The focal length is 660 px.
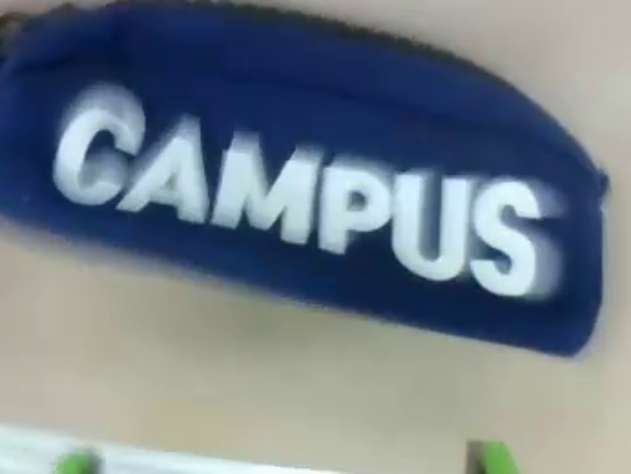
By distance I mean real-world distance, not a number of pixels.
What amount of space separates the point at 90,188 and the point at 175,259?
0.112ft

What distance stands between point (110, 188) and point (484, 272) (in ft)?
0.378

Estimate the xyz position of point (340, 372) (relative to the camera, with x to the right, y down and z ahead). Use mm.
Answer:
(11, 59, 280)

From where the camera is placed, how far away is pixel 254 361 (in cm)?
27.9

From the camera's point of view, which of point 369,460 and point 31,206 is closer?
point 31,206

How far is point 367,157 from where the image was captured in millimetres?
194

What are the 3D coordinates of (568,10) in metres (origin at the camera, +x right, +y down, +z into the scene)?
(0.096, -0.086, 0.227)

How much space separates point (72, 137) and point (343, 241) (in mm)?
87

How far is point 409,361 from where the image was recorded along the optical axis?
0.908 feet

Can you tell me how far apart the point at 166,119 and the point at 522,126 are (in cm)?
11.3

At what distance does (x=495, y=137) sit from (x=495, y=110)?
1.1 centimetres

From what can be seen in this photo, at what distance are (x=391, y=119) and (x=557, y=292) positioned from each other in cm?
7.5

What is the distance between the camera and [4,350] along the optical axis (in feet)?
0.927

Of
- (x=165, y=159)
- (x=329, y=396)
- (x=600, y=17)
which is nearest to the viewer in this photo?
(x=165, y=159)

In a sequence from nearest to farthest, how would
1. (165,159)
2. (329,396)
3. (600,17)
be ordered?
1. (165,159)
2. (600,17)
3. (329,396)

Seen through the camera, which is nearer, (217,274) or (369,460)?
(217,274)

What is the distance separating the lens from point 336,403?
285 millimetres

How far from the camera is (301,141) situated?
19.3 cm

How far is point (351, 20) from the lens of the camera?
0.759 ft

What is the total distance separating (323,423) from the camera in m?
0.288

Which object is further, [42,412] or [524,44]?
[42,412]

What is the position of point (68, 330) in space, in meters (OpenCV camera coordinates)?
(-0.111, 0.042, 0.277)

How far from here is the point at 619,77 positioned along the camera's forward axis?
23.4 centimetres
